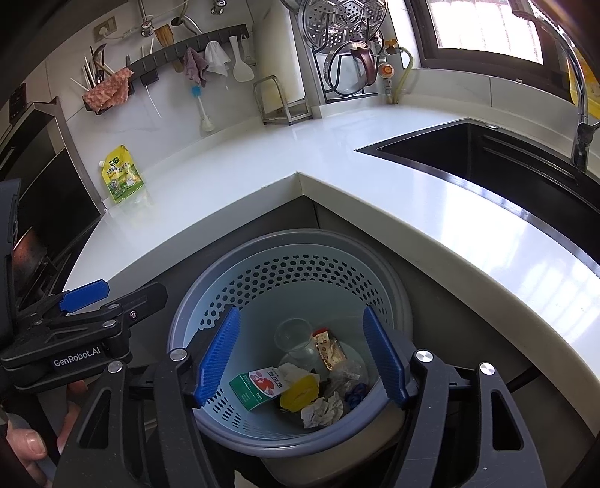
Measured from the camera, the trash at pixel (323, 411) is 12.3 inches away.
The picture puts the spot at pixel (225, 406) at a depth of 8.8 inches.
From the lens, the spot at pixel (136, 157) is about 23.2 inches away.
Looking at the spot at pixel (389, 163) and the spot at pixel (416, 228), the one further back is the spot at pixel (389, 163).
